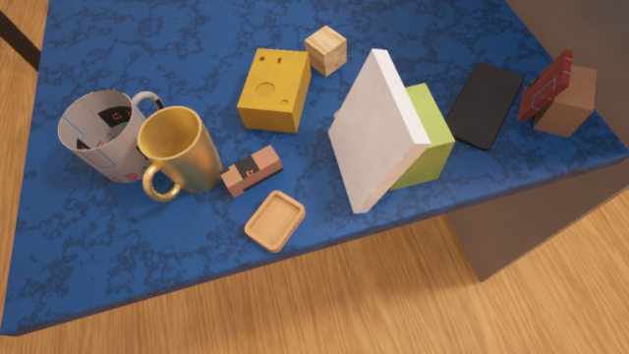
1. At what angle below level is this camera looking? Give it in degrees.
62
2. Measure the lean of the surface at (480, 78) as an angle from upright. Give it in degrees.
90
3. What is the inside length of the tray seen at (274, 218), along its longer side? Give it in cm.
6.0
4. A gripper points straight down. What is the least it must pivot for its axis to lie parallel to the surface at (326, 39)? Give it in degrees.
90
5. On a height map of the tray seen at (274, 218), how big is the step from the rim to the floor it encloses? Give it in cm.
0.8
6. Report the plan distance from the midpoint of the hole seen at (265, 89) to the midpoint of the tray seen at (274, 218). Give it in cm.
18.7
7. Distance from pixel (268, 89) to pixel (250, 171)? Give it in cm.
13.0
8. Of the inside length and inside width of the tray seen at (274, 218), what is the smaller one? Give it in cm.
4.3
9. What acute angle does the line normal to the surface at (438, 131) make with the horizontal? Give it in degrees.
90
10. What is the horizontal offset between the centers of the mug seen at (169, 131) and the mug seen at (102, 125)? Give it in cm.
11.7
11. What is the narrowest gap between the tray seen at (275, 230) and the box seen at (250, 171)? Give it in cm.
2.8
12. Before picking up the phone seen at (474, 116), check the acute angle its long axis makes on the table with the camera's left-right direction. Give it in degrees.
58
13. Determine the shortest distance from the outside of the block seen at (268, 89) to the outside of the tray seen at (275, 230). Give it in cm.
10.4
